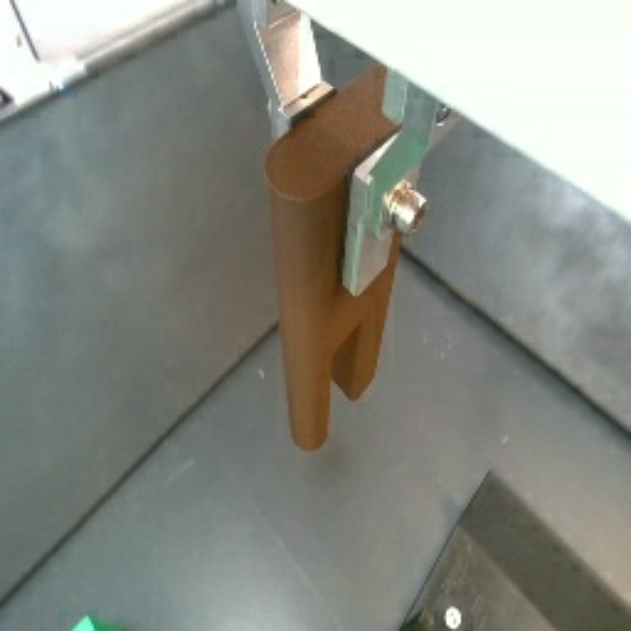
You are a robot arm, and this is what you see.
Find the depth of the point at <122, 410>. (Unit: mm) Answer: 310 mm
Find the depth of the point at <191, 368>. (Unit: mm) Answer: 337 mm
Find the depth of the point at <188, 321>. (Unit: mm) Answer: 335 mm
Find the depth of the point at <595, 316>. (Unit: mm) Answer: 332 mm
Find the depth of the point at <580, 316>. (Unit: mm) Answer: 337 mm
Find the depth of the point at <65, 521>. (Unit: mm) Answer: 291 mm
how far apart the point at <188, 321> and the point at <595, 316>
(Unit: mm) Answer: 353 mm
In the actual world, the point at <580, 316> is how far from the point at <65, 521> in mm? Answer: 444 mm
